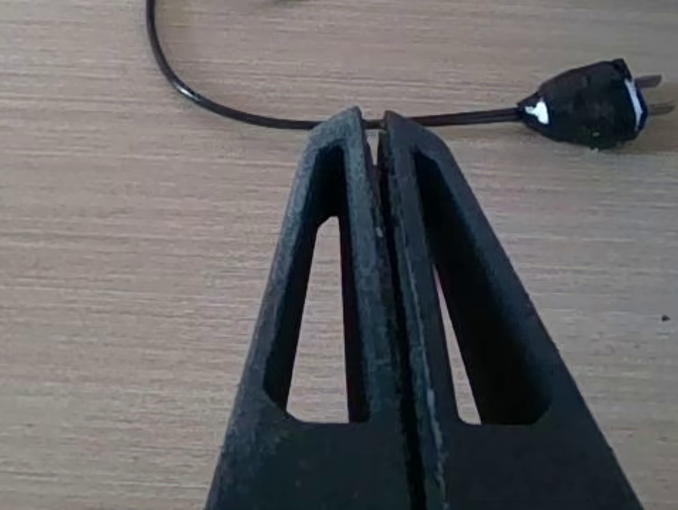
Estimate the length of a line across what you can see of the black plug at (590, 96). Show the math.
Physical size ≈ 3.5 cm
Edge pixels: (581, 66), (608, 149)
Size in pixels = √((608 - 581)² + (149 - 66)²) = 87 px
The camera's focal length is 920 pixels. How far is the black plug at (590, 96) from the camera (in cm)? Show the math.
Distance from the camera = focal length × physical size / size in pixels = 920 × 3.5 / 87 = 37.0 cm
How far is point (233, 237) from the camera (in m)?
0.338
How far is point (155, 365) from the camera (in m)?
0.309
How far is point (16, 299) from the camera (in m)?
0.320
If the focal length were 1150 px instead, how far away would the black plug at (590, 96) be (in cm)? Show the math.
Distance from the camera = focal length × physical size / size in pixels = 1150 × 3.5 / 87 = 46.3 cm
